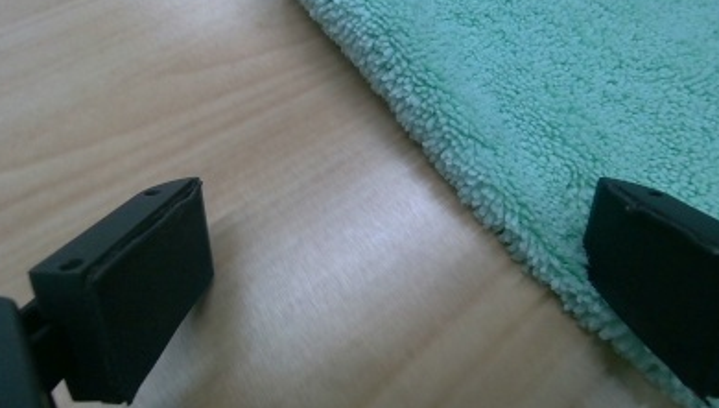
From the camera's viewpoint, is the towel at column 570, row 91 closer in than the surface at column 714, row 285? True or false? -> false
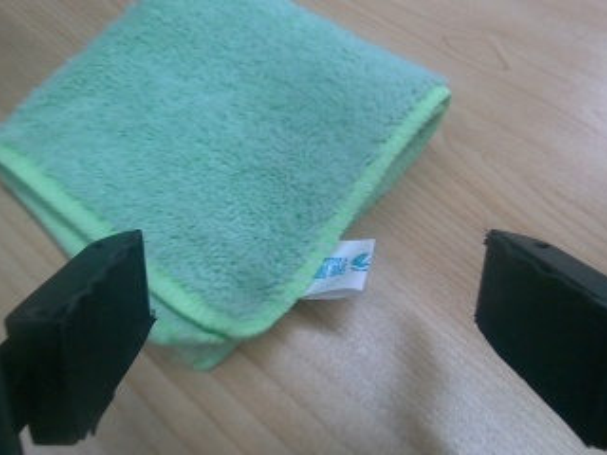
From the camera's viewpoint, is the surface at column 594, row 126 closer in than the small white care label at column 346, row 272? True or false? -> false
